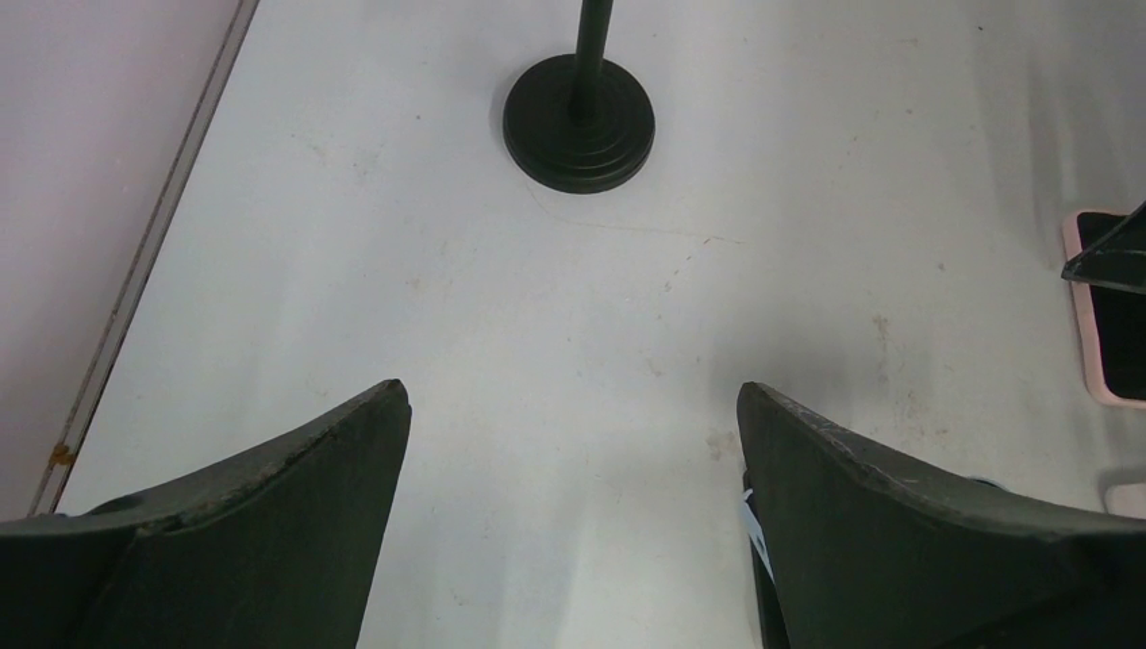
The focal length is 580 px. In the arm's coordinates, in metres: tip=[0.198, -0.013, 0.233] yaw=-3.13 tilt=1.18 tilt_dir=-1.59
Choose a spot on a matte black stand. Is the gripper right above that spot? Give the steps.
Matte black stand: pixel (579, 125)
Where the gripper would land: (547, 458)
Offset right in the image ~ 0.020 m
Offset up in the image ~ 0.233 m
Image right, in the arm's axes = (cos(yaw), sin(yaw)) = (cos(-3.13), sin(-3.13)) = (-1.000, -0.012)
Image up, in the arm's axes = (-sin(yaw), cos(yaw)) = (0.012, -1.000)
Move = offset right * image right + offset up * image up = 0.020 * (-1.000, -0.012) + 0.233 * (0.012, -1.000) = (-0.017, -0.233) m
New position = tip + move = (0.198, -0.013) + (-0.017, -0.233) = (0.181, -0.246) m
Length of the move = sqrt((-0.017)**2 + (-0.233)**2) = 0.234 m
Lined up (within 0.02 m)? 0.234 >= 0.02, so no
